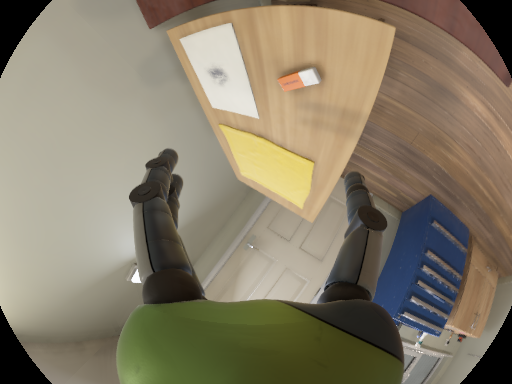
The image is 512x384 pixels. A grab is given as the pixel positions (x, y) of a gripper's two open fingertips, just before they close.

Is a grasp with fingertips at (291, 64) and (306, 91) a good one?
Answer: Yes

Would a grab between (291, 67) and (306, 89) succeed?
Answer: Yes

